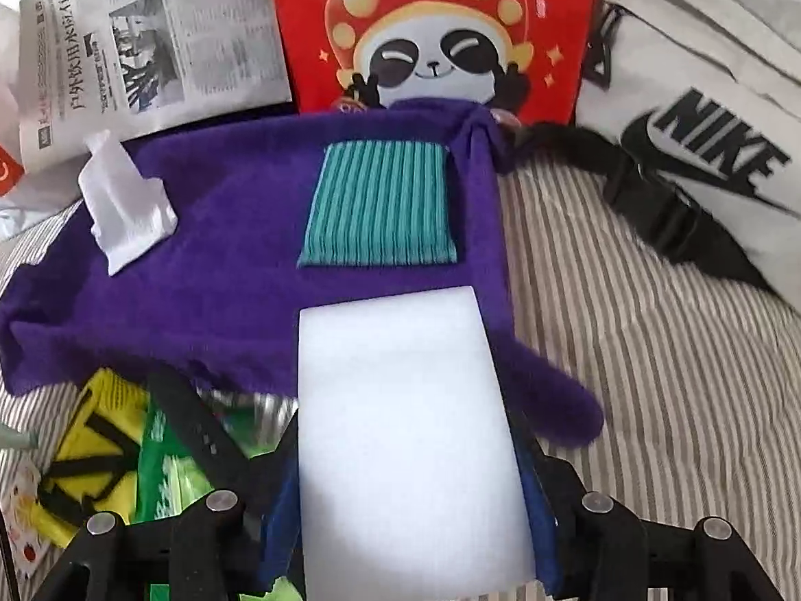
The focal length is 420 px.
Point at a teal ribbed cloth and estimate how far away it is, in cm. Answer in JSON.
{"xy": [380, 199], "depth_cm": 25.4}
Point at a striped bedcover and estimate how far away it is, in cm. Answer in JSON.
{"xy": [742, 410], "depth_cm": 17.7}
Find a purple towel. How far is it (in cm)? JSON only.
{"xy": [212, 302], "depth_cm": 23.8}
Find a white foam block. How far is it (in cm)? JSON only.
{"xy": [414, 512], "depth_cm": 8.4}
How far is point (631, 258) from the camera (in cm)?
24.5
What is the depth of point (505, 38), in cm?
24.8
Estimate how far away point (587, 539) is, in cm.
6.9
